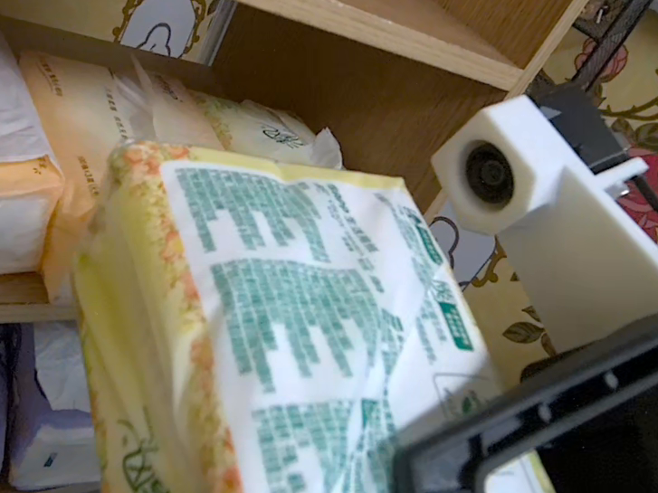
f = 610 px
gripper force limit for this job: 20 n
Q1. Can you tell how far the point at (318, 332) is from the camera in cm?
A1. 11.7 centimetres

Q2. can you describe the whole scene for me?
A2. a yellow and white plastic-wrapped pack with green printing is up close in front of a wooden shelf unit. more soft packs in orange and pale colours sit on the shelf behind it, and there's patterned floral wallpaper in the background. white and black gripper parts show on the right side.

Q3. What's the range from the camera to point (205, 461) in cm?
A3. 9.3 centimetres

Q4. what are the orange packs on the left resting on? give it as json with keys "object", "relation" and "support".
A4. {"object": "orange packs", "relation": "on", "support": "wooden shelf"}

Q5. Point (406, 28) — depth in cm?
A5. 25.1 centimetres

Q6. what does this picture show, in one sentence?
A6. it shows a close-up of a plastic-wrapped pack with green print in front of wooden shelves holding more packs, with part of a gripper on the right.

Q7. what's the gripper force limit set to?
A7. the gripper force limit is 20 n.

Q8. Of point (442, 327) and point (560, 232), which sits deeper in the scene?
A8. point (560, 232)

